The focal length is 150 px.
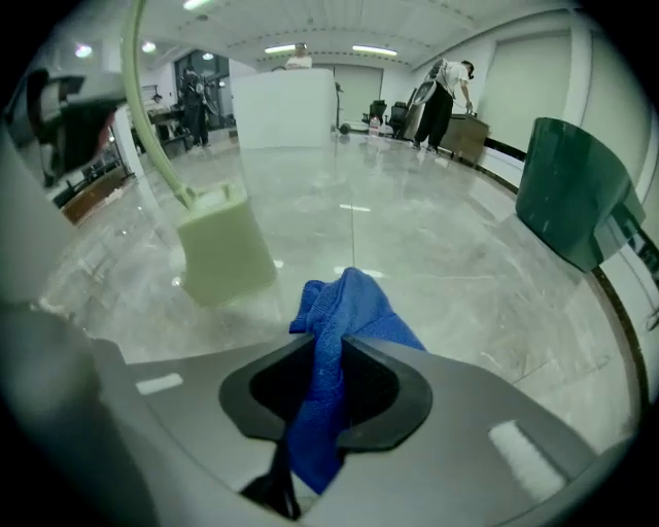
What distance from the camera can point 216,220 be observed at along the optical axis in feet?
0.418

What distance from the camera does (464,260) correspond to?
238 millimetres

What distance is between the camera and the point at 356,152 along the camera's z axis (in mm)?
919

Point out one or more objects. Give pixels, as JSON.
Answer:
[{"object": "blue cloth", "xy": [349, 310]}]

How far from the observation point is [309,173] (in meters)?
0.521

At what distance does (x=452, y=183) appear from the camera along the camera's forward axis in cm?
63.6

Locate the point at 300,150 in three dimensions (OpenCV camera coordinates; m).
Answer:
(-0.201, -0.701, 0.898)

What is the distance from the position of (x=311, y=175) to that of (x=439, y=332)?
55.0 centimetres

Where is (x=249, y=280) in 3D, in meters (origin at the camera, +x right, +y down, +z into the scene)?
(-0.104, 0.030, 0.185)

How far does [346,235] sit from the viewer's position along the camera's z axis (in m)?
0.273

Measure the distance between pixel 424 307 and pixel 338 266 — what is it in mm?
129

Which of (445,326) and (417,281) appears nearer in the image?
(445,326)

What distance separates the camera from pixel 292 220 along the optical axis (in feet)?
0.982

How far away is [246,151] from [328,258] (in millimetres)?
1274

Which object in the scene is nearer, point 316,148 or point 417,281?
point 417,281

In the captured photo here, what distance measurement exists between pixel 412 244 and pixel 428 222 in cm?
11.5

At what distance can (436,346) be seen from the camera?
0.141 m

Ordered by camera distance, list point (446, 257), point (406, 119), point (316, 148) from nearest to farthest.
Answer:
point (446, 257) < point (316, 148) < point (406, 119)
